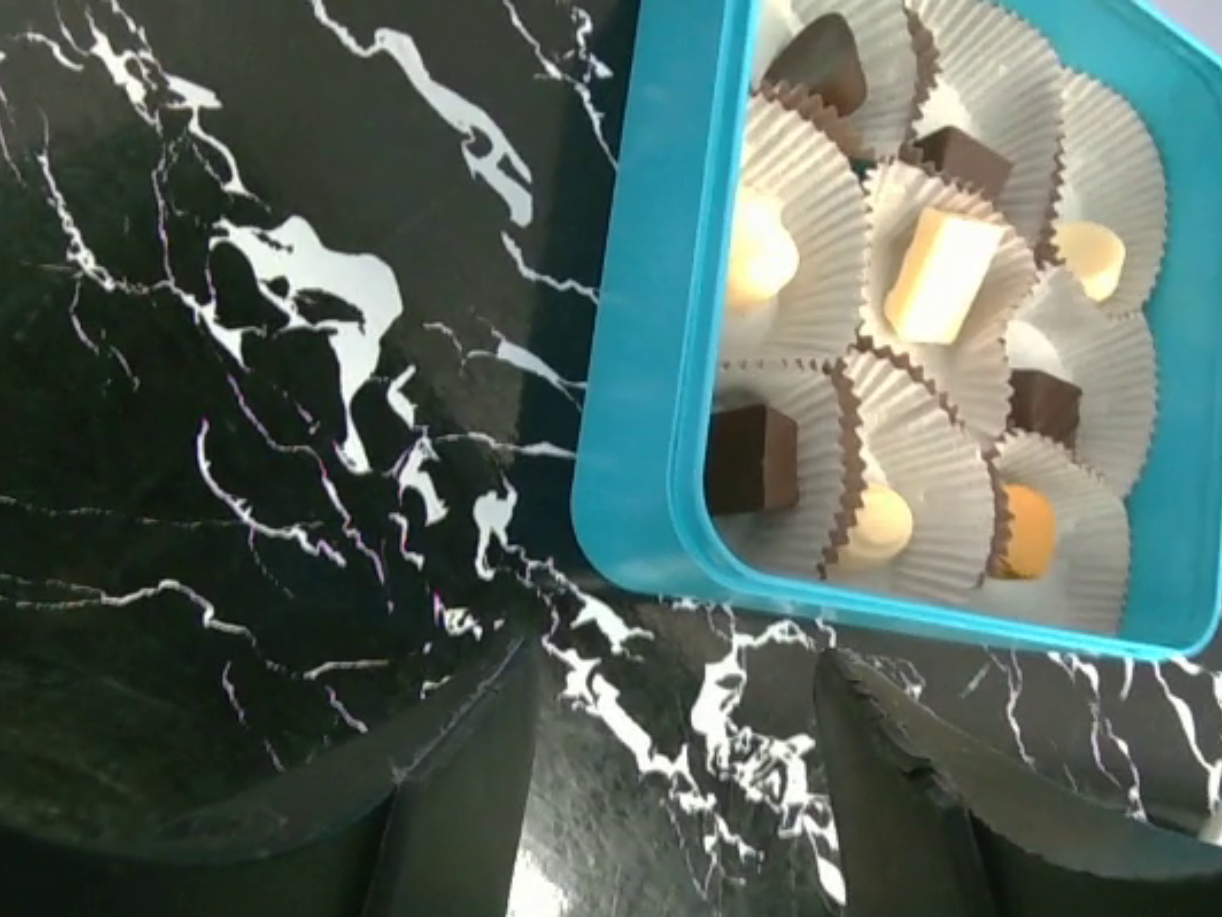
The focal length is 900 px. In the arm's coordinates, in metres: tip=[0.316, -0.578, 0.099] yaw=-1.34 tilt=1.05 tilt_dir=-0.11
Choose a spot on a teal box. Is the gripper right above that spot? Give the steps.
Teal box: at (648, 538)
Spot straight below the gripper: (516, 663)
Offset right in the picture ≈ 0.016 m
Offset up in the picture ≈ 0.027 m
Picture right, in the arm's axes = (cos(yaw), sin(yaw)) = (cos(-1.34), sin(-1.34)) = (0.229, -0.973)
Picture up, in the arm's axes = (-sin(yaw), cos(yaw)) = (0.973, 0.229)
Move = offset right × picture right + offset up × picture up = 0.016 × (0.229, -0.973) + 0.027 × (0.973, 0.229) = (0.030, -0.009) m
New position = tip + move = (0.316, -0.578) + (0.030, -0.009) = (0.346, -0.587) m
Length of the move = √(0.030² + (-0.009)²) = 0.031 m
Lined up (within 0.02 m)? 0.031 ≥ 0.02, so no
